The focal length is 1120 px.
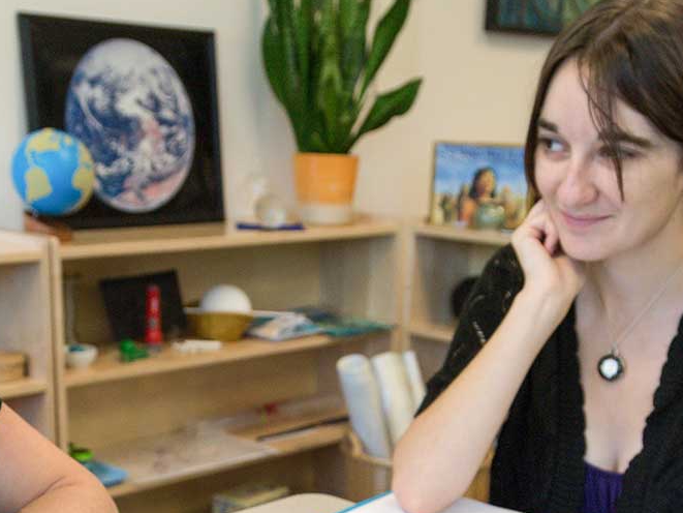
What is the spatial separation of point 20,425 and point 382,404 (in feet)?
4.28

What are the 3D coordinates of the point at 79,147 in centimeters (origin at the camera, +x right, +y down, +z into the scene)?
(-58, -24, 252)

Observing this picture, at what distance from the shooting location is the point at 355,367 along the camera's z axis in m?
2.65

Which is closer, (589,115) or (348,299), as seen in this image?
(589,115)

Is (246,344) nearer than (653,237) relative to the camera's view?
No

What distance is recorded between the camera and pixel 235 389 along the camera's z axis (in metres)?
3.30

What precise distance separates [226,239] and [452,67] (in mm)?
1232

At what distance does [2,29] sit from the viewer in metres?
2.65

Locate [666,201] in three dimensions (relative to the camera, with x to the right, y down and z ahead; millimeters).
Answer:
(474, -80, 1632)

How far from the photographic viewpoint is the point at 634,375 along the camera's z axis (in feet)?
5.49

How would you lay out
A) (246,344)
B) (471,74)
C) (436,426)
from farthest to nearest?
(471,74) > (246,344) > (436,426)

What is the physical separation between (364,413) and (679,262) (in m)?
1.15

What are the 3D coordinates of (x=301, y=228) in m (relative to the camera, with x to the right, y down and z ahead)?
(-0.11, -0.08, 3.05)

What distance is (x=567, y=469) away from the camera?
165 centimetres

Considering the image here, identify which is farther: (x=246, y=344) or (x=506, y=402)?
(x=246, y=344)

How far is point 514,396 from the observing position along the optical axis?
161 centimetres

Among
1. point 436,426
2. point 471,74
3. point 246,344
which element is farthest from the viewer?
point 471,74

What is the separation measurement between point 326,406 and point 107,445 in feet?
2.26

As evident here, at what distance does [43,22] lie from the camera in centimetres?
268

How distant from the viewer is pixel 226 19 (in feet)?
10.2

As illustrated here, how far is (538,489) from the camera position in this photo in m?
1.71

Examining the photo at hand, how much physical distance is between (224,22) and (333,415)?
115 cm

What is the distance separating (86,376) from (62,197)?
407 millimetres
